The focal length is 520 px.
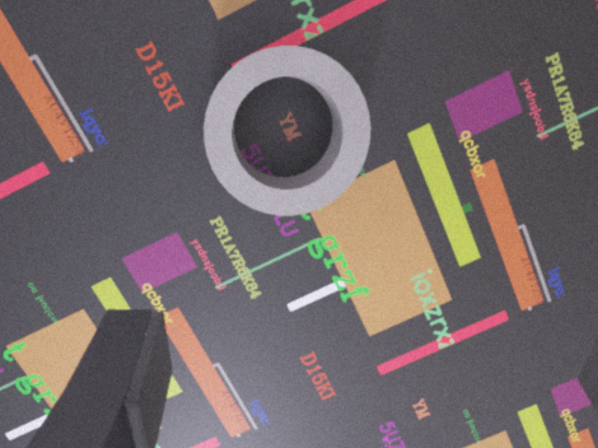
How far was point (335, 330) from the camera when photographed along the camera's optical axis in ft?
1.493

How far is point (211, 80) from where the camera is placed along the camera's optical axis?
0.391m

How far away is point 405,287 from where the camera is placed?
1.475 ft

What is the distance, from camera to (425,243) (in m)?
0.441

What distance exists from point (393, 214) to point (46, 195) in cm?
27.7

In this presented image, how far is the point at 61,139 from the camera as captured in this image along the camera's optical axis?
0.392 metres

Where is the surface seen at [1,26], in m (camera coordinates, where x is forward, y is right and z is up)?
(0.368, -0.212, 0.141)

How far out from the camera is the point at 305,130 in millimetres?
407

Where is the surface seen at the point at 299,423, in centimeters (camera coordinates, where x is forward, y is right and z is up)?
(47.8, 0.0, -18.4)

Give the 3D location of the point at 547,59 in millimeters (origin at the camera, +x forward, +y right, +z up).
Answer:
(409, 186, 123)

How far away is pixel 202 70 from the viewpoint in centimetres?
38.9

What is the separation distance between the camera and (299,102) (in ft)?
1.316

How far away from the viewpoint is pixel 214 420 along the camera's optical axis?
469mm
